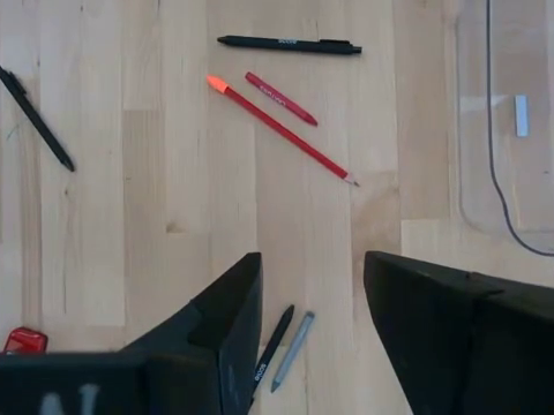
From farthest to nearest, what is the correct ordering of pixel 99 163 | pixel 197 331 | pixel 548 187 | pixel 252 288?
1. pixel 99 163
2. pixel 548 187
3. pixel 252 288
4. pixel 197 331

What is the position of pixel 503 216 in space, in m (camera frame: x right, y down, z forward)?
(0.217, 0.008, 0.353)

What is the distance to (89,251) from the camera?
0.40 m

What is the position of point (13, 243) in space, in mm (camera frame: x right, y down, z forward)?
(-289, 40, 407)

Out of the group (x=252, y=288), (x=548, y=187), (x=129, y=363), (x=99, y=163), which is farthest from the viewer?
(x=99, y=163)

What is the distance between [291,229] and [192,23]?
0.24 m

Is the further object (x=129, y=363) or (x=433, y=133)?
(x=433, y=133)

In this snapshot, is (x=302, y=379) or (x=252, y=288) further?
(x=302, y=379)

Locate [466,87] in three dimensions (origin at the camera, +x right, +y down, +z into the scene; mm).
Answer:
(185, -117, 359)

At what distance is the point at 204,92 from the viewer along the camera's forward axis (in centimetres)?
38.6

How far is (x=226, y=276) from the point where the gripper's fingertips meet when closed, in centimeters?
3.1

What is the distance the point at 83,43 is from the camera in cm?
40.1

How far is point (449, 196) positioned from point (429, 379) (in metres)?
0.32

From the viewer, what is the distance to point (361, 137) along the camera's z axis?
1.210 feet

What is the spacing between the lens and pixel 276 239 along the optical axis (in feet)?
1.23

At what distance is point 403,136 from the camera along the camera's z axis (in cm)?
36.5

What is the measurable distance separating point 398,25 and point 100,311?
424 millimetres

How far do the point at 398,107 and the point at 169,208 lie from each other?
0.25m

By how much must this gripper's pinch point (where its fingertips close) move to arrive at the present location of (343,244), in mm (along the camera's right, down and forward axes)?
(54, 19, 260)

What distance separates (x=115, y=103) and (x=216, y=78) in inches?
4.42

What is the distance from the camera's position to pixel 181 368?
0.04m

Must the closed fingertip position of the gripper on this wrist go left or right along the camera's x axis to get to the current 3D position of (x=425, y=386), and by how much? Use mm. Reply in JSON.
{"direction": "right", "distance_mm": 18}

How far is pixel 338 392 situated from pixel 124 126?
1.149ft

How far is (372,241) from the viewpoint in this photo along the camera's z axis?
1.202ft

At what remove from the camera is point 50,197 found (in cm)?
40.2

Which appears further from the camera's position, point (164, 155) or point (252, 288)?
point (164, 155)

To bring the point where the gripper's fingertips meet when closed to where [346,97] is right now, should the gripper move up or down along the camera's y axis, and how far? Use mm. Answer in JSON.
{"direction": "up", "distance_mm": 128}
